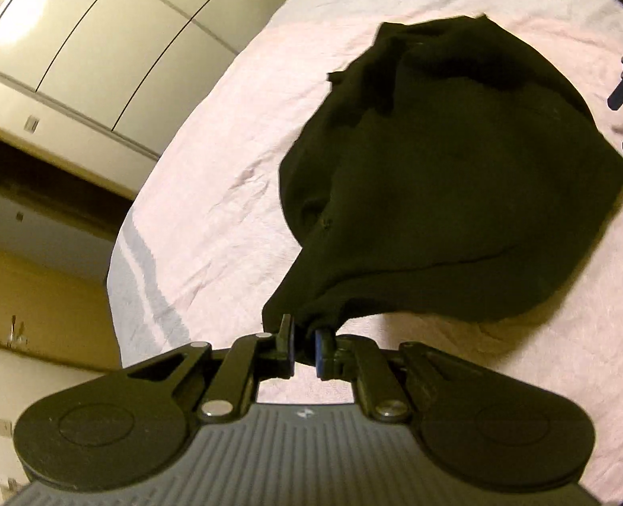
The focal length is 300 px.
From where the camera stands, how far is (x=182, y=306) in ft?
1.83

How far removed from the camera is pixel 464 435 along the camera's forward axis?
0.164 ft

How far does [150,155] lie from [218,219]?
4.266ft

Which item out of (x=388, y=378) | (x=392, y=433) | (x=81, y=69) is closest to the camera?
(x=392, y=433)

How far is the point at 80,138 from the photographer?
1.16 m

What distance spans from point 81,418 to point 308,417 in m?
0.06

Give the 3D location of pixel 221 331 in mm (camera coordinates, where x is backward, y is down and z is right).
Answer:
(-463, 126, -144)

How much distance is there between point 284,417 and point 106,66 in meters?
1.76

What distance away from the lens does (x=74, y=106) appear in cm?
105.4

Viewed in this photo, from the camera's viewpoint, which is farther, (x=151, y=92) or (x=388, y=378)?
(x=151, y=92)

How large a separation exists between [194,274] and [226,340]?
0.17 meters

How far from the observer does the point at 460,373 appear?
7.4 centimetres

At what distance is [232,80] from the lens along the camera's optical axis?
81.2 cm

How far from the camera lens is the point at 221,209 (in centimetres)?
56.5

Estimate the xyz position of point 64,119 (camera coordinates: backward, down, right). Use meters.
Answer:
(-1.045, -0.699, -1.259)

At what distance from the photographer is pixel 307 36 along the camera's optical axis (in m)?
0.63

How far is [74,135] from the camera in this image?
1.13 m

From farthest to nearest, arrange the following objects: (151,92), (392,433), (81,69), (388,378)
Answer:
1. (151,92)
2. (81,69)
3. (388,378)
4. (392,433)

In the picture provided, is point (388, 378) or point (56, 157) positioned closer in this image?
point (388, 378)

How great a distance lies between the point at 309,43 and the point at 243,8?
4.280ft

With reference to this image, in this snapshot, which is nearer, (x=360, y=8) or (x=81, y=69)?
(x=360, y=8)

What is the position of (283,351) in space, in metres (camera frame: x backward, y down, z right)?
(-0.103, 0.035, -0.010)

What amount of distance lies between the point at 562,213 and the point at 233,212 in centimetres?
50.3
